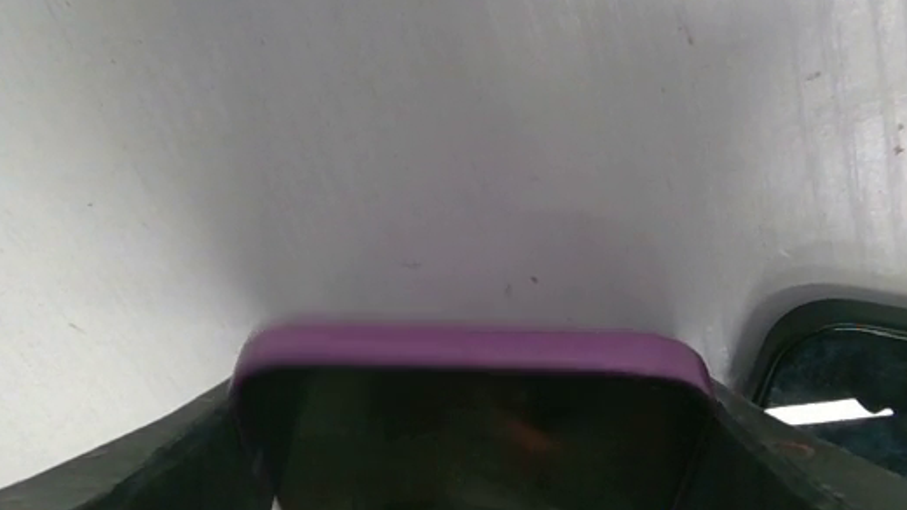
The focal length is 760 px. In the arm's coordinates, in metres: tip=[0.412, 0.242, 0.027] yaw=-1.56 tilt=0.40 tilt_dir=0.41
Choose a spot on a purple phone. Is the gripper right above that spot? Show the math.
Purple phone: at (477, 453)
Going straight down, the gripper lands at: (473, 370)
Offset right in the image ≈ 0.003 m
Offset up in the image ≈ -0.009 m
Image right, in the arm's axes = (cos(yaw), sin(yaw)) = (cos(-1.56), sin(-1.56)) = (0.011, -1.000)
Image up, in the arm's axes = (-sin(yaw), cos(yaw)) = (1.000, 0.011)
Move = offset right * image right + offset up * image up = 0.003 * (0.011, -1.000) + (-0.009) * (1.000, 0.011) = (-0.009, -0.003) m
Goal = tip + move = (0.412, 0.242) + (-0.009, -0.003) = (0.403, 0.239) m
Length of the move = sqrt((-0.009)^2 + (-0.003)^2) = 0.009 m
Lined up (within 0.02 m)? 0.009 < 0.02, so yes
